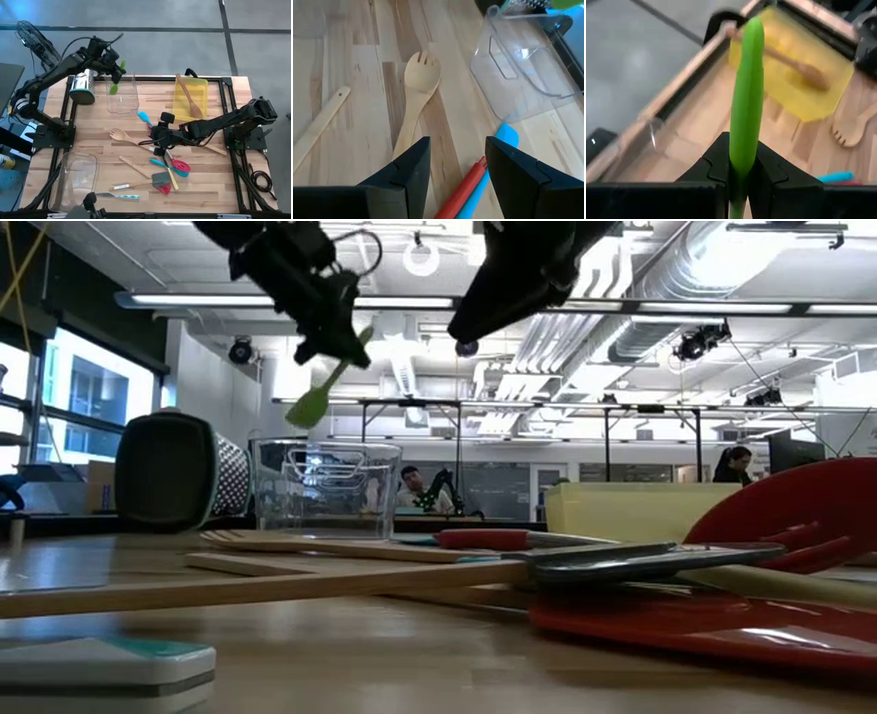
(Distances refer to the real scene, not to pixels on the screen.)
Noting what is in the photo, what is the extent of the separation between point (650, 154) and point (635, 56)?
1242 mm

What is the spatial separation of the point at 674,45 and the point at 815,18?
1.128 meters

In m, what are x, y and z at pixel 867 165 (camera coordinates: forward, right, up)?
(0.447, 0.297, -0.123)

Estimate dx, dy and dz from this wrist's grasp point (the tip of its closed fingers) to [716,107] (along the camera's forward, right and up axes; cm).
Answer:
(29.4, -3.5, 2.3)

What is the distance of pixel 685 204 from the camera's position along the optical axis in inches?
1.35

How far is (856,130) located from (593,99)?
1.305 metres

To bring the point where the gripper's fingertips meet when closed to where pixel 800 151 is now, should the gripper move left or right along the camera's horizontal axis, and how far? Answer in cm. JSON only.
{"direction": "right", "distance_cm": 13.9}

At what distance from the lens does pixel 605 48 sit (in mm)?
1304

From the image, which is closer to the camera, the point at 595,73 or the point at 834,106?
the point at 834,106

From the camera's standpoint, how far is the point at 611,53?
1300 mm

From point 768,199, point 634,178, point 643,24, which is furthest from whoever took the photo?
point 643,24

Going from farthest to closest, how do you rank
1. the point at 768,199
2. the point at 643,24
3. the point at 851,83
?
1. the point at 643,24
2. the point at 851,83
3. the point at 768,199

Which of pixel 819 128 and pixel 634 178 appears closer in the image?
pixel 634 178

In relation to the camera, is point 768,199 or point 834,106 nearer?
point 768,199

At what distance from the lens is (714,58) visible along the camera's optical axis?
0.463m

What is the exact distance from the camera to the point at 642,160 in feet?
1.036

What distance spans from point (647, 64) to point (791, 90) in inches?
47.77

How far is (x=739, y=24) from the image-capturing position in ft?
1.640

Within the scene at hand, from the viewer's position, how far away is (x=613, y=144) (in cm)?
31.0

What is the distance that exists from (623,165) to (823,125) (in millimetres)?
422

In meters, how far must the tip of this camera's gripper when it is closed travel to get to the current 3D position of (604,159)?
0.280

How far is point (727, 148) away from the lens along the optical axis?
0.085 m

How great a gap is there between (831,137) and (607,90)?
1.251 metres

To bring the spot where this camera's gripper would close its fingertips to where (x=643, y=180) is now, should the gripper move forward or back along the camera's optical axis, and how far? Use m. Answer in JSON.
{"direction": "forward", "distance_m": 0.193}

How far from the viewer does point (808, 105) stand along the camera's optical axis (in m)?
0.417

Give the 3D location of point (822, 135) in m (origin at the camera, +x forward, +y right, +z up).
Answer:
(0.450, 0.201, -0.059)

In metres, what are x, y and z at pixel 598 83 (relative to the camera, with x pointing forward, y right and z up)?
(1.179, -0.842, 0.167)
